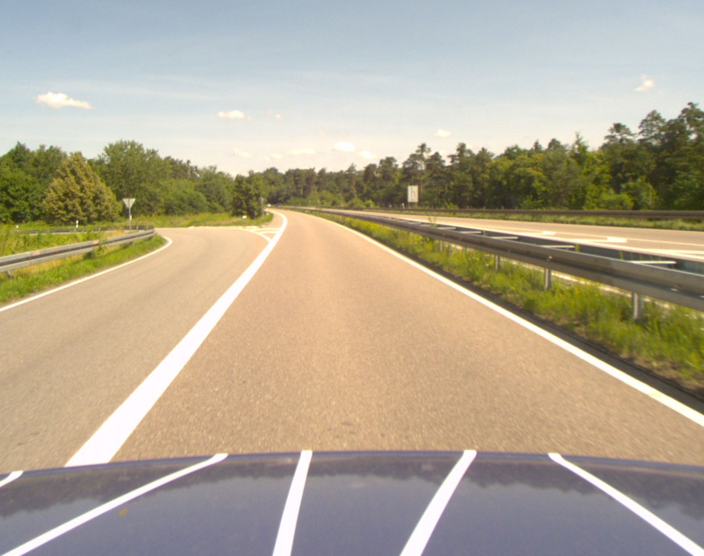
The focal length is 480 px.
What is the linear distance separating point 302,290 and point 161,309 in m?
2.71

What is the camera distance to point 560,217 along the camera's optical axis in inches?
1139

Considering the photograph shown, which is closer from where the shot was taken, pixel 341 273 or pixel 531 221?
pixel 341 273

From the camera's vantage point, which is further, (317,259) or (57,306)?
(317,259)

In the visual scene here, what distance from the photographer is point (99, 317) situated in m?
7.61

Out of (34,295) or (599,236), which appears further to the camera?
(599,236)

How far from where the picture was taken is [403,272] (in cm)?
1177

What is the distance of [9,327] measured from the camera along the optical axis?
276 inches

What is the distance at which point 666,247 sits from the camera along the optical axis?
14.8 metres

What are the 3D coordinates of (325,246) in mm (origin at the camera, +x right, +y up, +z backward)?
(-1122, 1232, -18518)

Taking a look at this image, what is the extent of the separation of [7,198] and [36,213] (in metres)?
4.53

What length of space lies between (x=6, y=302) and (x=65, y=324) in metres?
2.38

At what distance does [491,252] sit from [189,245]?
1630 cm

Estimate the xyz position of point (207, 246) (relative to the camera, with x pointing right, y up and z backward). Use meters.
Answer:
(-6.44, 1.40, -20.78)

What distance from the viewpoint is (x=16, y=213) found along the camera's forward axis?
231 ft

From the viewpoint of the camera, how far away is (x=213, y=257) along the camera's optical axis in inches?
633

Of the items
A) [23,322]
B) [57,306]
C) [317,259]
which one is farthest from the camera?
[317,259]

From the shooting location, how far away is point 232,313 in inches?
302

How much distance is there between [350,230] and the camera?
27.5 meters

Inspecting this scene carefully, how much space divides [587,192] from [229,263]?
27.8m

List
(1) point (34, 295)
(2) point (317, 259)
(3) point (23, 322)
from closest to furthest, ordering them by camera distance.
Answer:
(3) point (23, 322), (1) point (34, 295), (2) point (317, 259)

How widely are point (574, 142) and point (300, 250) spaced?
1004 inches

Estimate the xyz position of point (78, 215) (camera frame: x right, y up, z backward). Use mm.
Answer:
(-30765, 6867, -50996)
